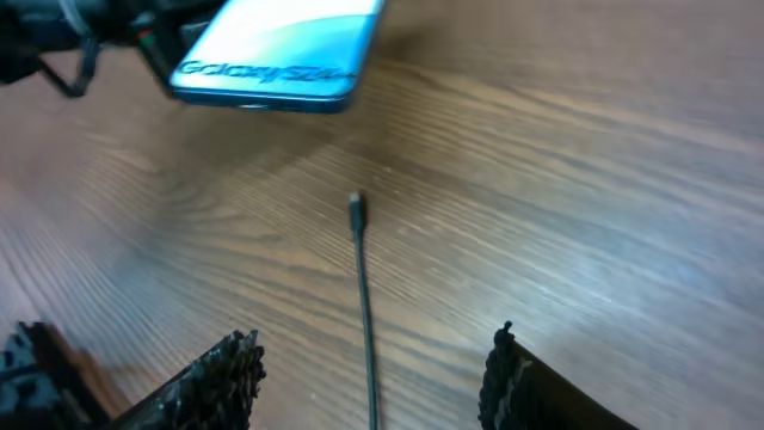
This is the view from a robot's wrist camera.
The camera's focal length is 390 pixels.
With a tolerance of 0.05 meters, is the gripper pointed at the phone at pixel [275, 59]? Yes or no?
no
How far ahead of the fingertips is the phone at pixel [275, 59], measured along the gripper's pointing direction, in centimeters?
9.0 centimeters
